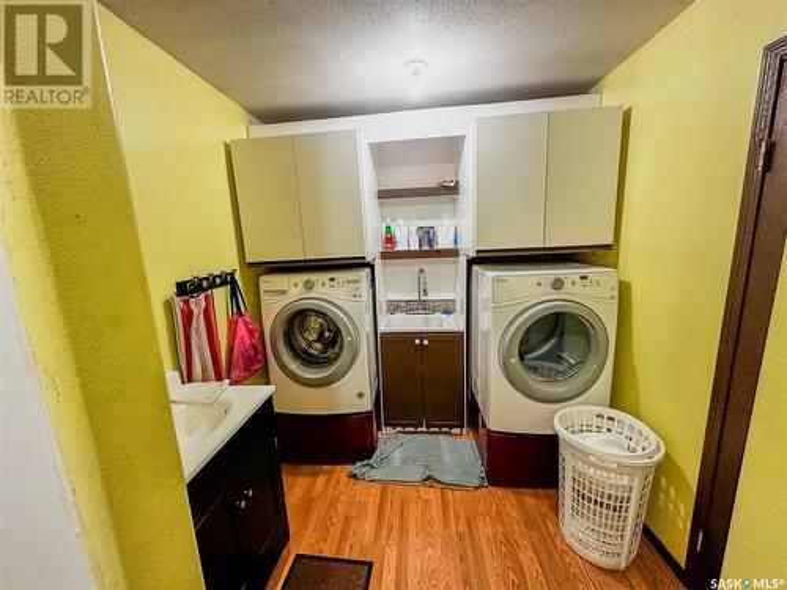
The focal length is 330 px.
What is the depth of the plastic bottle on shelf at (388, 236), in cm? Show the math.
Opposite edges: (388, 220), (388, 249)
Real size ≈ 22.8 cm
Size in pixels = 249 - 220 = 29 px
Depth = focal length · real size / size in pixels = 330 · 22.8 / 29 = 259.4 cm
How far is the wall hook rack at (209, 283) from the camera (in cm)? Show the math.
Opposite edges: (174, 292), (235, 274)
Real size ≈ 32.6 cm
Size in pixels = √((235 - 174)² + (292 - 274)²) = 64 px
Depth = focal length · real size / size in pixels = 330 · 32.6 / 64 = 168.1 cm
